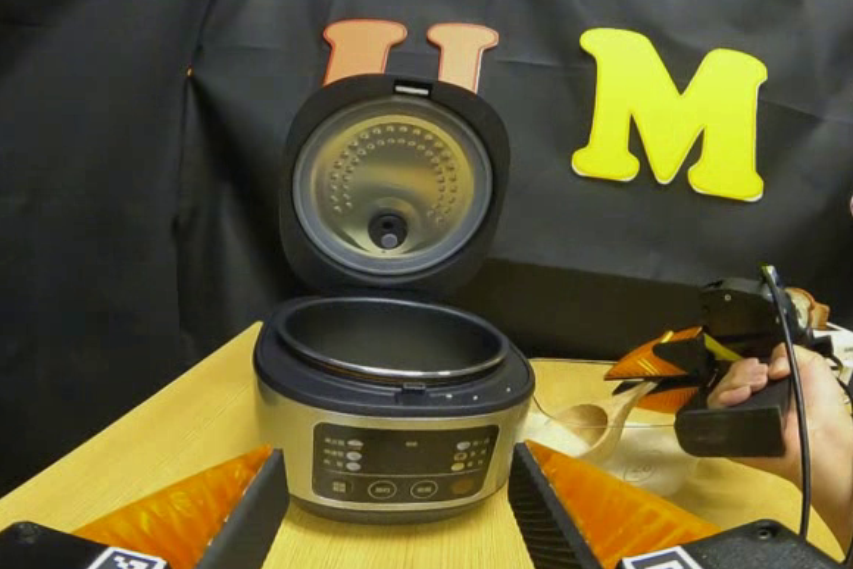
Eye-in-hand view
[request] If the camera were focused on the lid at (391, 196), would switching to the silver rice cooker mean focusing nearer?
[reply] yes
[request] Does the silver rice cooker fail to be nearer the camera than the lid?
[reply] no
